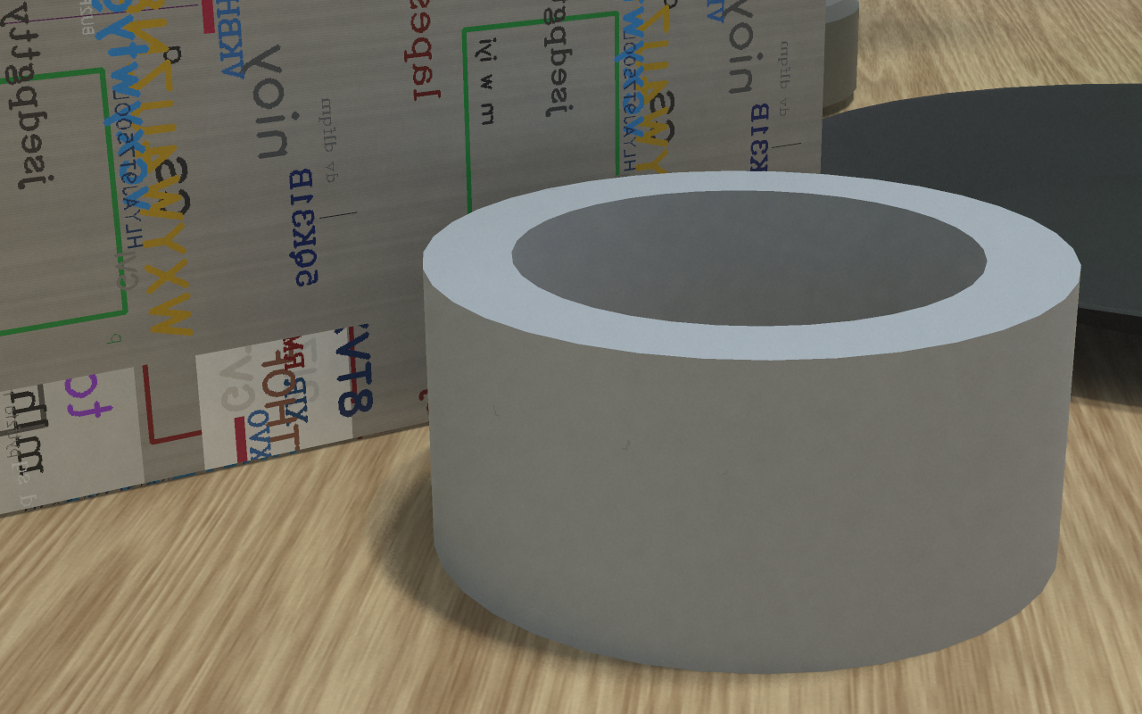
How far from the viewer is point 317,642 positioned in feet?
0.94

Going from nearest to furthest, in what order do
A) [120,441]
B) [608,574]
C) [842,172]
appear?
[608,574] → [120,441] → [842,172]

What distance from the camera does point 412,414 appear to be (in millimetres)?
364

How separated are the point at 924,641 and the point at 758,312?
89 millimetres

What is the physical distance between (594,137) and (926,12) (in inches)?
18.47

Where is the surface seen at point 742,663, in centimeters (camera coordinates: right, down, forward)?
(2.5, 4.4, 27.4)

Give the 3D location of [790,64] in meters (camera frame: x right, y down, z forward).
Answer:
(0.044, -0.059, 0.386)

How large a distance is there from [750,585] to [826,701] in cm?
1.9

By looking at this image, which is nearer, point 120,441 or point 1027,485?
point 1027,485

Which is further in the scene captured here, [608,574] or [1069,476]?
[1069,476]

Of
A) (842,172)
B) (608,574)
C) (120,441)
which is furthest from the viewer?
(842,172)

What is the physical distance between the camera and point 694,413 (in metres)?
0.26

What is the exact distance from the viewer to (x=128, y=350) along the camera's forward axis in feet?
1.09

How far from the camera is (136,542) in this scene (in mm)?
319

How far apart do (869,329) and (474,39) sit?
0.11m

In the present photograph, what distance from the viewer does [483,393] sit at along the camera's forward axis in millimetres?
282

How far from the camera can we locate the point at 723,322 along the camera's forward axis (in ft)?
1.15

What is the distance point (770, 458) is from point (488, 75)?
118 millimetres

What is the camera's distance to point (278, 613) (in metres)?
0.29

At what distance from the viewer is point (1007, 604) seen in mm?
288

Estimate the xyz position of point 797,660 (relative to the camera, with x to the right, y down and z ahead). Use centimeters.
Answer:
(3.3, 4.4, 27.4)

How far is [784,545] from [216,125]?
0.419ft

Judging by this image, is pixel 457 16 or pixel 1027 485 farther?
pixel 457 16
